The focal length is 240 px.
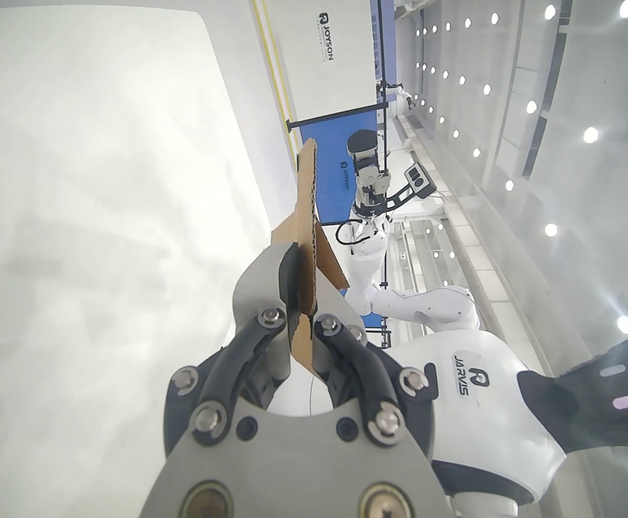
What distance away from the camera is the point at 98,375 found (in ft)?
0.92

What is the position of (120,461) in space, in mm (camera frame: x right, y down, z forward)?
(-247, 273, 295)

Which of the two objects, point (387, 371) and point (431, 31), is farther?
point (431, 31)

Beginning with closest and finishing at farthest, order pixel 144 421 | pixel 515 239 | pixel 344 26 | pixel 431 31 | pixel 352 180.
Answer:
pixel 144 421, pixel 344 26, pixel 352 180, pixel 515 239, pixel 431 31

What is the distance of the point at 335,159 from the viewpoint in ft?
10.06

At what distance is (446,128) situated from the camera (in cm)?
607.9

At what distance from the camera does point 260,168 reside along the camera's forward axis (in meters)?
2.15

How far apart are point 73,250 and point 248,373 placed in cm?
31.8

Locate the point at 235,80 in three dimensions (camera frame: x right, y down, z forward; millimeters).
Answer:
(-502, -1428, 1767)

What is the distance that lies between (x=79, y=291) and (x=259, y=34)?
2963 mm

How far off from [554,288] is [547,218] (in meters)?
1.19

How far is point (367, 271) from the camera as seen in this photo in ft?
2.23

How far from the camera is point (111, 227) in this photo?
30.7 centimetres

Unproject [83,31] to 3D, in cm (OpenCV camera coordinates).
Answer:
(-27.7, -29.6, 25.5)

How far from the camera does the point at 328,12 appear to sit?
2.10 meters

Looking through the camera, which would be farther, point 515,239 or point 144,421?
point 515,239

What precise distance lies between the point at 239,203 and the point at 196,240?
204 millimetres

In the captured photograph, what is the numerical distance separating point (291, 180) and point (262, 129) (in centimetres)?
87.3

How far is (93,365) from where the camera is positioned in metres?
0.28

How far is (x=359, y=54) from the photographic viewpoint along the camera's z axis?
2.28 metres

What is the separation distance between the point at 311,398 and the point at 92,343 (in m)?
0.45

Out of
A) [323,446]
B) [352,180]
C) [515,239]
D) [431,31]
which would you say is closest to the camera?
[323,446]
